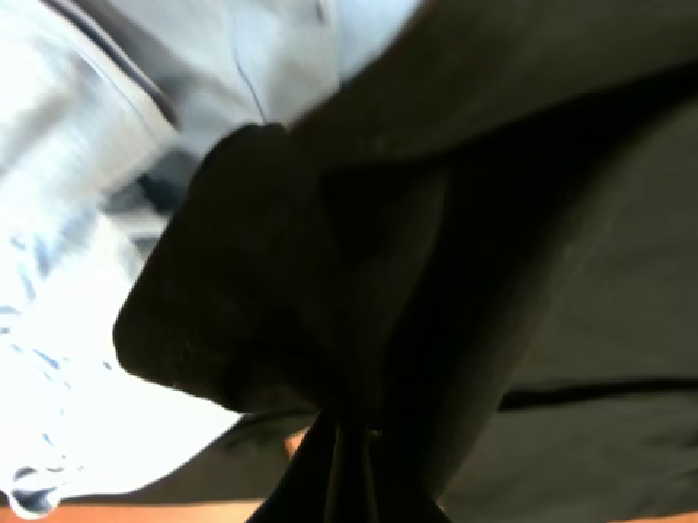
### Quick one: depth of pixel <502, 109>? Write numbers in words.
one hundred seventy-nine millimetres

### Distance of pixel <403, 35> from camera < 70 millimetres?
no

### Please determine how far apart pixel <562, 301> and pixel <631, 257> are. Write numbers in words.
thirty-six millimetres

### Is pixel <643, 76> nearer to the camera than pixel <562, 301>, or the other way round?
pixel <643, 76>

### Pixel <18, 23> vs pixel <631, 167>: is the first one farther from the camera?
no

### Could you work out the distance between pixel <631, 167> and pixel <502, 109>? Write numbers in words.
sixty millimetres

